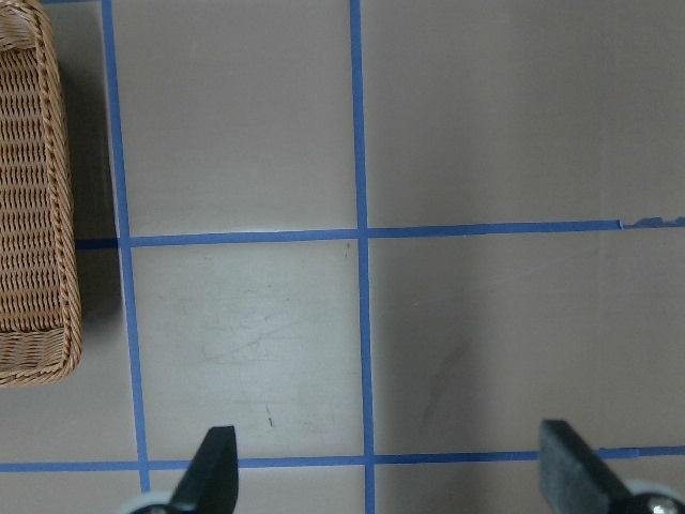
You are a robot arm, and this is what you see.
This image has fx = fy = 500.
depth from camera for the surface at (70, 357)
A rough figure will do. 448 millimeters
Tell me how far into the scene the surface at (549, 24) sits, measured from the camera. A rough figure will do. 470 millimeters
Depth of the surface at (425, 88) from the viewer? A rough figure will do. 478 millimeters
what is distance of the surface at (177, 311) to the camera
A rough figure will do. 507 millimeters
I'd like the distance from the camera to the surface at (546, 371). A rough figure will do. 506 millimeters
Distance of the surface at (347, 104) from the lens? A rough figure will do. 481 millimeters
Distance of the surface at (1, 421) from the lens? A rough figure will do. 523 millimeters
